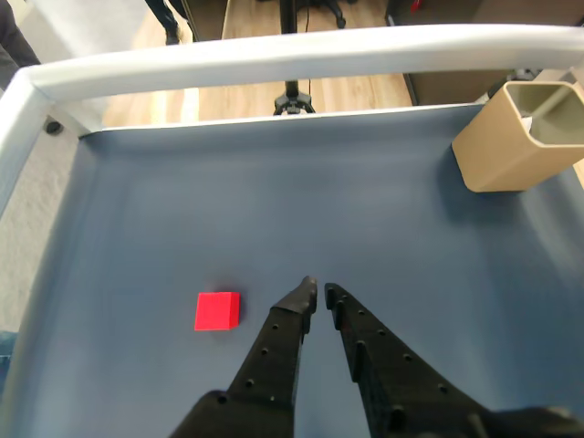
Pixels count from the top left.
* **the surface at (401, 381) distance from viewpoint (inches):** 2.6
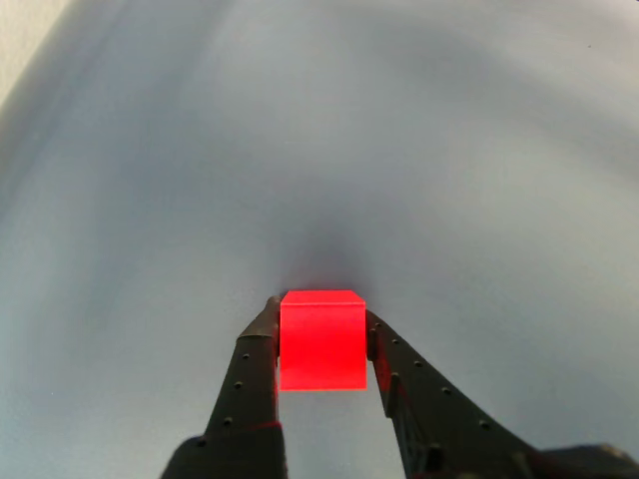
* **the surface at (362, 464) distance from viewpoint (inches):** 5.4
